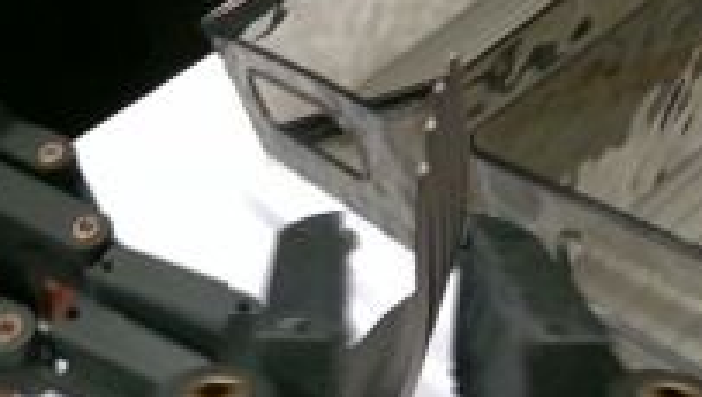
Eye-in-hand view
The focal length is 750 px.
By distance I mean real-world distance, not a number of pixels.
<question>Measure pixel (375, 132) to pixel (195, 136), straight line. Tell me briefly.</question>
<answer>It comes to 0.200 meters.</answer>
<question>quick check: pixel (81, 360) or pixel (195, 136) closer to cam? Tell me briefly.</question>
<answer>Pretty sure it's pixel (81, 360).</answer>
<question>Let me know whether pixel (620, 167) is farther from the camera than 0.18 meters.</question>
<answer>yes</answer>
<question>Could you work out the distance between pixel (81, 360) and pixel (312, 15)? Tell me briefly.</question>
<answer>0.277 meters or so.</answer>
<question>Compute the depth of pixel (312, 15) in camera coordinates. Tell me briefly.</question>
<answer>About 0.380 meters from the camera.</answer>
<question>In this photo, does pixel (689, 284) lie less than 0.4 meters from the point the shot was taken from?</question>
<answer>yes</answer>
